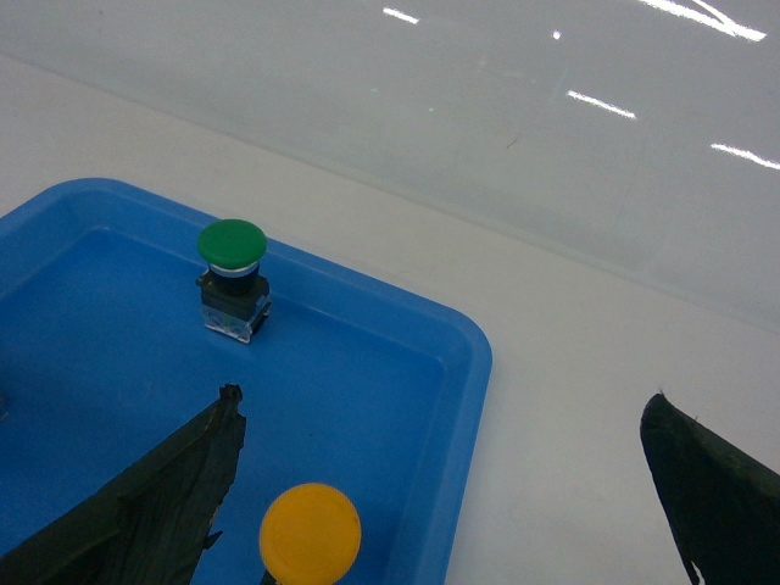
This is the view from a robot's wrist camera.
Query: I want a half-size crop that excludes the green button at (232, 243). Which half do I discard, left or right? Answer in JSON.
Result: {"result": "left"}
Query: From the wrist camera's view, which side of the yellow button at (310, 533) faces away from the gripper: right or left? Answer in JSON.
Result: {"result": "left"}
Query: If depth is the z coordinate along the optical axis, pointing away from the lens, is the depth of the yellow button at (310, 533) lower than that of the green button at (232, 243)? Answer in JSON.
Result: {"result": "yes"}
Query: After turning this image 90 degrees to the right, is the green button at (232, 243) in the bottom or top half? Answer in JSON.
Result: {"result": "top"}
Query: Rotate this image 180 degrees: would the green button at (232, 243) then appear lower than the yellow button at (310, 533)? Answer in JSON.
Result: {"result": "yes"}
